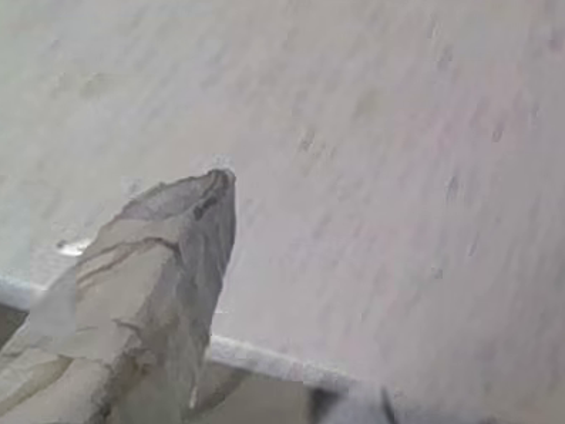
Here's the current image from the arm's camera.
the surface at [353, 300] distance from viewpoint = 252 millimeters
the surface at [458, 83] distance from viewpoint = 218 millimeters
the surface at [365, 97] camera range = 225 millimeters
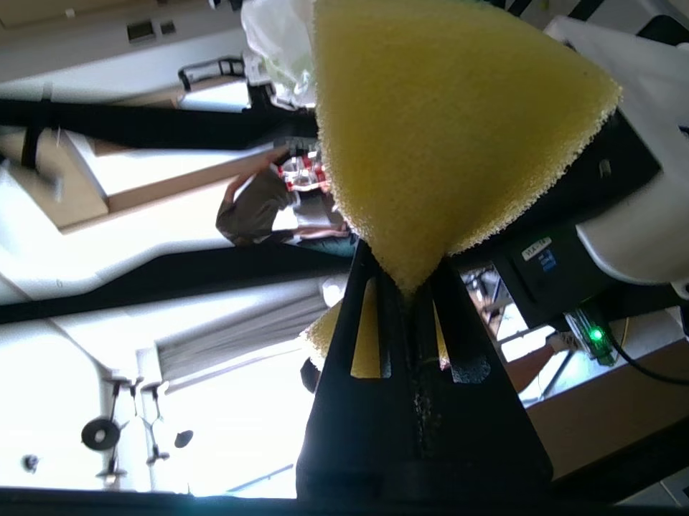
the surface at [586, 388] distance from viewpoint = 951 millimeters
the surface at [65, 411] distance from viewpoint = 3032 millimeters
the surface at [126, 35] camera range = 2405 millimeters
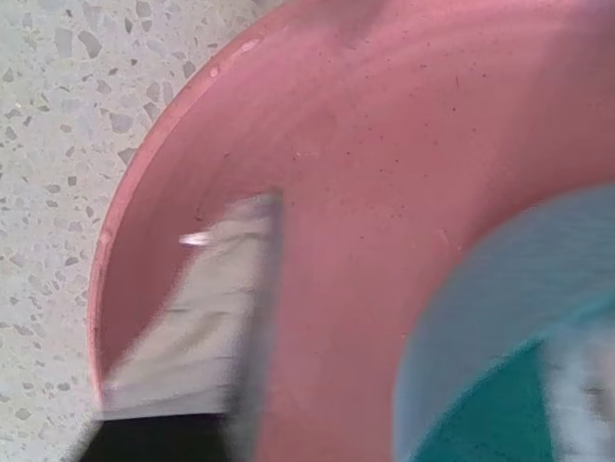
the surface at [413, 286] distance from viewpoint = 153 millimeters
the surface at [484, 165] distance from viewpoint = 138 millimeters
the surface at [275, 157] camera range = 140 millimeters
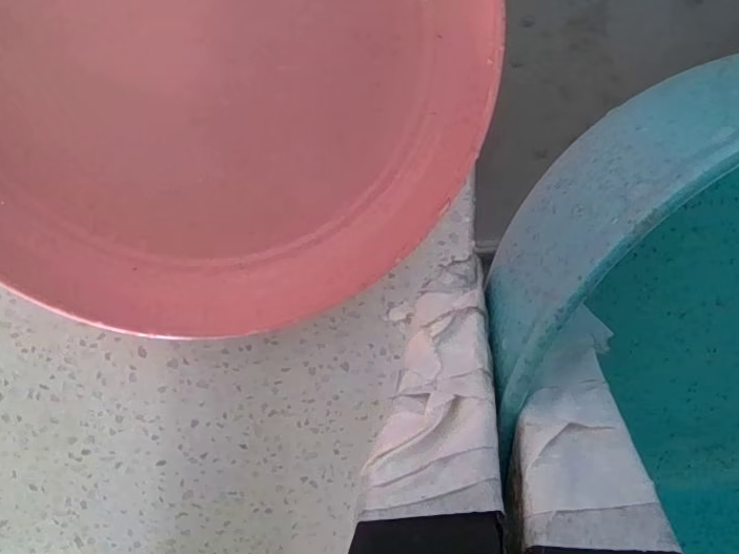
the surface at [20, 258] distance from viewpoint = 237 millimeters
the surface at [57, 214] distance from viewpoint = 244 millimeters
the surface at [3, 228] camera range = 237 millimeters
